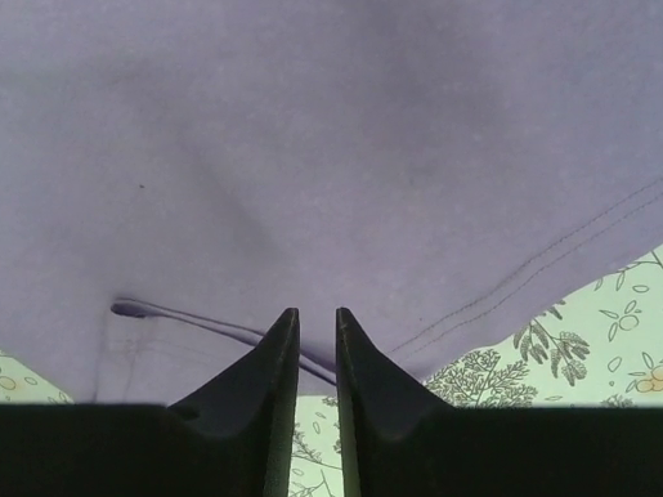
Query: Which is at less depth: point (206, 326) or point (104, 74)?
Result: Point (104, 74).
Query: Could you check if point (375, 323) is closer to the camera than 16cm?
Result: No.
Query: At what distance from the camera does point (469, 440) appear (cm)?
Result: 3.3cm.
Query: Pick the nearer of point (156, 7) and point (49, 253).
Result: Point (156, 7).
Query: Checking: how far is point (49, 253) from point (206, 326) (cm)?
Result: 7.3cm.
Query: Tell me the distance from the camera to point (431, 161). In cm, please.
Result: 18.4cm.
